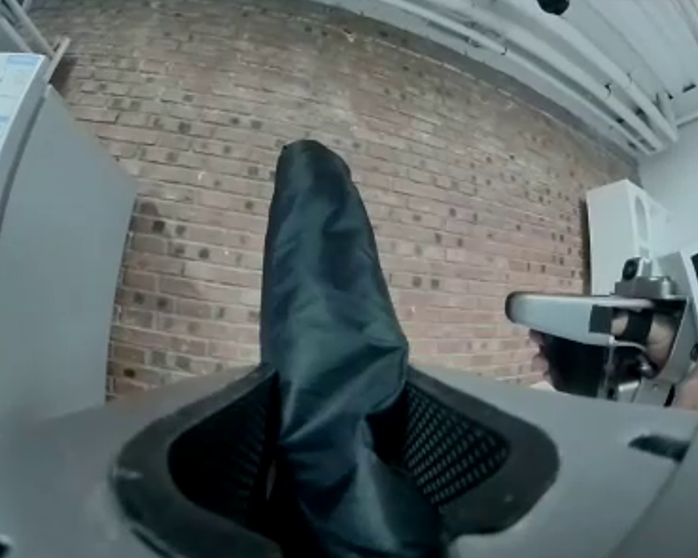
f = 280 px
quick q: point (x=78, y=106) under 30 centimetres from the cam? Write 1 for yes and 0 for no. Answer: 0
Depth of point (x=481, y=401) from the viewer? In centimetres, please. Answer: 8.5 centimetres.
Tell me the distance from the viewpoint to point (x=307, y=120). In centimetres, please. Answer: 92.7 centimetres.
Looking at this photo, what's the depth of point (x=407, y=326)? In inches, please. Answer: 41.5 inches.
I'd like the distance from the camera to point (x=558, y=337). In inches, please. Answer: 8.2 inches.
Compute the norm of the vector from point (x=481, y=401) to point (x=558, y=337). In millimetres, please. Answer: 177 millimetres.
